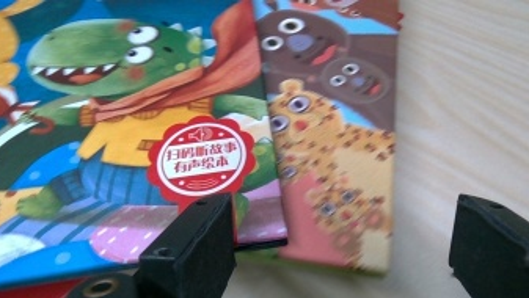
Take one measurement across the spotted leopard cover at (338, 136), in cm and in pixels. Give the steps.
Actual size ≈ 4.8 cm
Endpoints: (273, 136), (394, 136)
Size in pixels = 394 − 273 = 121 px
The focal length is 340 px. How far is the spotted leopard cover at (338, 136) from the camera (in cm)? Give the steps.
Depth = focal length × actual size ÷ size in pixels = 340 × 4.8 ÷ 121 = 13.5 cm
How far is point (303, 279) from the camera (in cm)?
13.5
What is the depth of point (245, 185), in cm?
11.0
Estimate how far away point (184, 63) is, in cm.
14.7
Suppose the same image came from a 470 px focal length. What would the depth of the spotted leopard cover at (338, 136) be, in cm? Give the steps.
Depth = focal length × actual size ÷ size in pixels = 470 × 4.8 ÷ 121 = 18.6 cm
